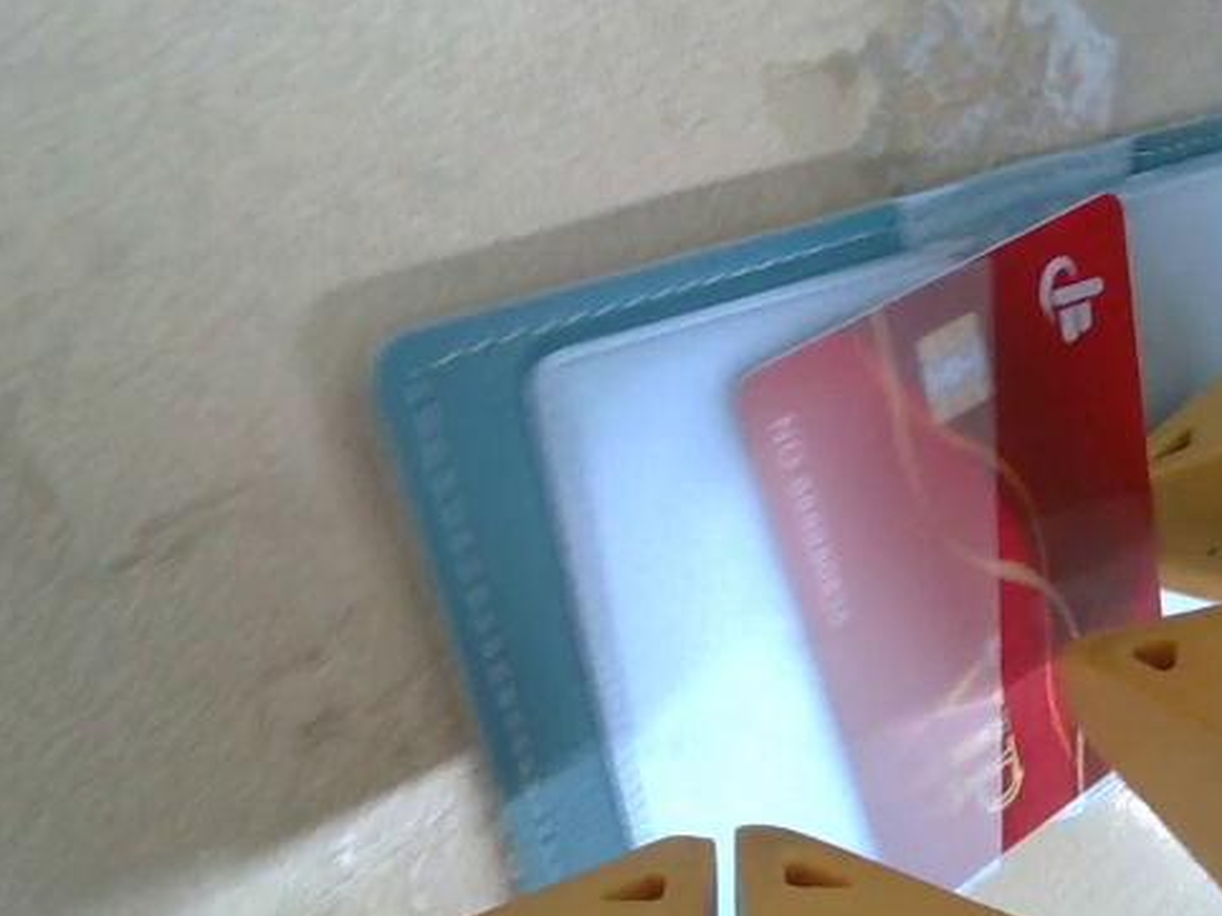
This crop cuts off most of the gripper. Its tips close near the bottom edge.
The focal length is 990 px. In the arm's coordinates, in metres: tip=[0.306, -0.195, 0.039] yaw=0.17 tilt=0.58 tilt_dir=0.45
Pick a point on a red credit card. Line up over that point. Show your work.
Red credit card: at (950, 454)
Spot straight below the gripper: (622, 772)
Gap right in the picture ≈ 0.039 m
Gap up in the picture ≈ 0.033 m
Picture right, in the arm's axes = (cos(yaw), sin(yaw)) = (cos(0.17), sin(0.17)) = (0.986, 0.169)
Picture up, in the arm's axes = (-sin(yaw), cos(yaw)) = (-0.169, 0.986)
Move = gap right × picture right + gap up × picture up = 0.039 × (0.986, 0.169) + 0.033 × (-0.169, 0.986) = (0.033, 0.039) m
Target = tip + move = (0.306, -0.195) + (0.033, 0.039) = (0.339, -0.156) m
Length of the move = √(0.033² + 0.039²) = 0.051 m
Lined up already (within 0.02 m)? 0.051 ≥ 0.02, so no
